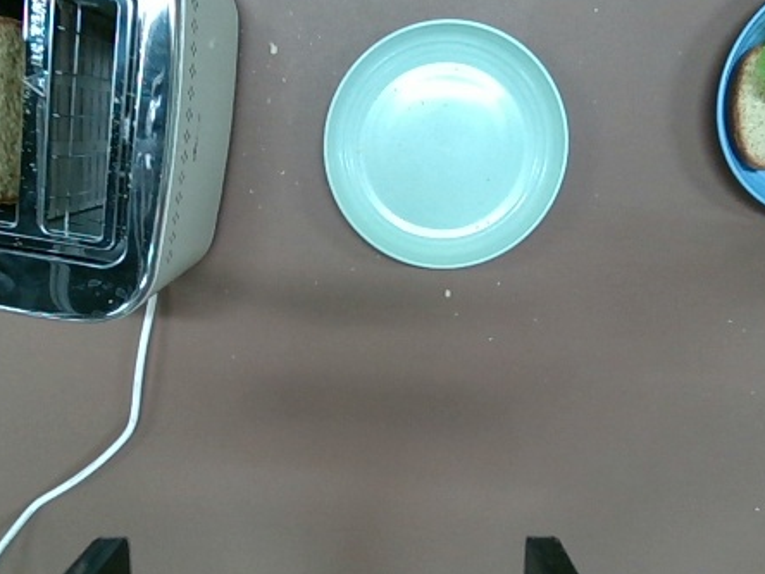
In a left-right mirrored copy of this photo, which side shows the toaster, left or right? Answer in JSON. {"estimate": "right"}
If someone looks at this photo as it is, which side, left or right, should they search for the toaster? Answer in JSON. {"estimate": "left"}
